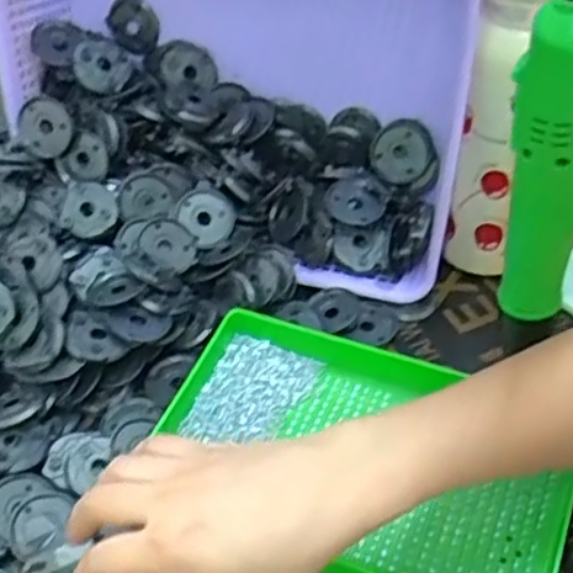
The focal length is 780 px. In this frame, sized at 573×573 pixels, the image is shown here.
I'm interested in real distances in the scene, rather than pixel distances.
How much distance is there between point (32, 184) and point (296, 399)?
0.247 meters

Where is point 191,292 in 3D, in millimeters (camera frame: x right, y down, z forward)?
(-67, 5, 558)

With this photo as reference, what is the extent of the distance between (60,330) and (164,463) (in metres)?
0.175

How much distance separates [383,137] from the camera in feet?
1.930

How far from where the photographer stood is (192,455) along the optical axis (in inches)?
14.65

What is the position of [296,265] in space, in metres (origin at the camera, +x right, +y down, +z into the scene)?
(0.007, -0.015, 0.593)

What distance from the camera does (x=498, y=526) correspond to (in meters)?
0.441

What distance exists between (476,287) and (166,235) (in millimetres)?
232

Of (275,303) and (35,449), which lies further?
(275,303)

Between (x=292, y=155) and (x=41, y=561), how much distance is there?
0.338 m

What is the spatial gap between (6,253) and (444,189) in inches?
12.10

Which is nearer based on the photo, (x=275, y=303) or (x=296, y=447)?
(x=296, y=447)

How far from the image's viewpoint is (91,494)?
36.4 centimetres

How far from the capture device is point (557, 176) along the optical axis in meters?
0.358

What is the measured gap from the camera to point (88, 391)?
52.0 cm

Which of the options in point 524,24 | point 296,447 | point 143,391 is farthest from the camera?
point 143,391

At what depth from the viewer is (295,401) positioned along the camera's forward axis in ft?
1.677

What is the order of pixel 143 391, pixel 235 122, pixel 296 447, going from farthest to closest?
pixel 235 122
pixel 143 391
pixel 296 447

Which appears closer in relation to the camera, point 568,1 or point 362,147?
point 568,1

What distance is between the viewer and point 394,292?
568 mm

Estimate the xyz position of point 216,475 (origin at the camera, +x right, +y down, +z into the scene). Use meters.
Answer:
(-0.032, 0.087, 0.353)

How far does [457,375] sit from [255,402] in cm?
13.1

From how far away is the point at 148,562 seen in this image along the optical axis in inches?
13.06
